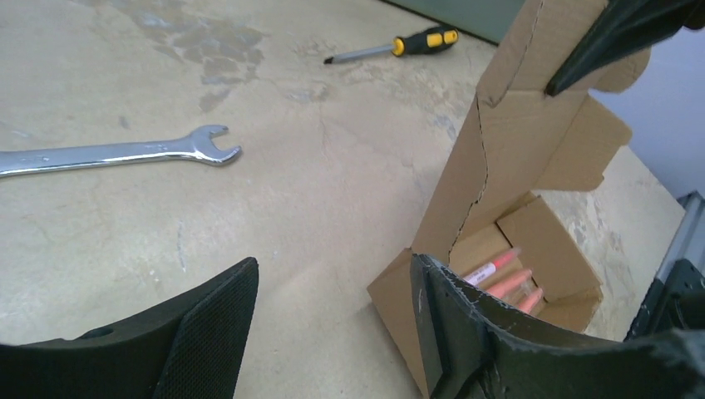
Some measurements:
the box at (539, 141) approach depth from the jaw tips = 12 centimeters
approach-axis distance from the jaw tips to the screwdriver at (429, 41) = 34 centimeters
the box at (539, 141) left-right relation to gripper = right
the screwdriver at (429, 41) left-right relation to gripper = right
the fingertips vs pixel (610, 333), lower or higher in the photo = higher
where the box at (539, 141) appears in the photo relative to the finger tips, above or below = above
